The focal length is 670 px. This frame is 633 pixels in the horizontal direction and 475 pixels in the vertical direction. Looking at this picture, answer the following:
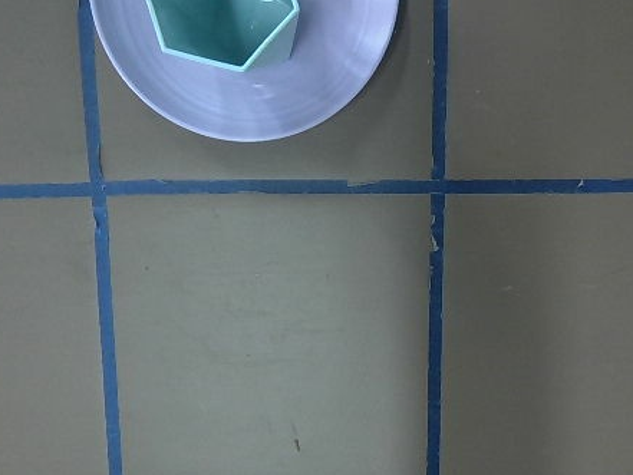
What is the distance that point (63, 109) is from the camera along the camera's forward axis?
0.490 metres

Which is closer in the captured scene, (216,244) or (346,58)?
(346,58)

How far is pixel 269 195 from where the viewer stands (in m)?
0.485

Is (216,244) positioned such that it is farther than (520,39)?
Yes

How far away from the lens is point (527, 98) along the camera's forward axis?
1.512 ft

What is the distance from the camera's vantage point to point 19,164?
0.497 m

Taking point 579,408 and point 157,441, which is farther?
point 157,441

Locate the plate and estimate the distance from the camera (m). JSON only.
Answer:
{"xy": [343, 40], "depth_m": 0.462}

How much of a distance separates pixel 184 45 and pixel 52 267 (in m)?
0.206

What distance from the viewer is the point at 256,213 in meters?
0.488

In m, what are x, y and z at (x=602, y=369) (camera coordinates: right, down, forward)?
(0.213, 0.099, 0.478)

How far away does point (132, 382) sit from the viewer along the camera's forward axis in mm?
511

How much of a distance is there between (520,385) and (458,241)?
119mm

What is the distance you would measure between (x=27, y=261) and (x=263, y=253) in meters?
0.172

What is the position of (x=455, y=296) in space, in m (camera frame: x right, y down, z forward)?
(0.102, 0.043, 0.482)

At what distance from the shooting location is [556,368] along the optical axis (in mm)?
481

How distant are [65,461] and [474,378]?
0.319 meters

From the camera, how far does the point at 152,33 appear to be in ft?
1.543
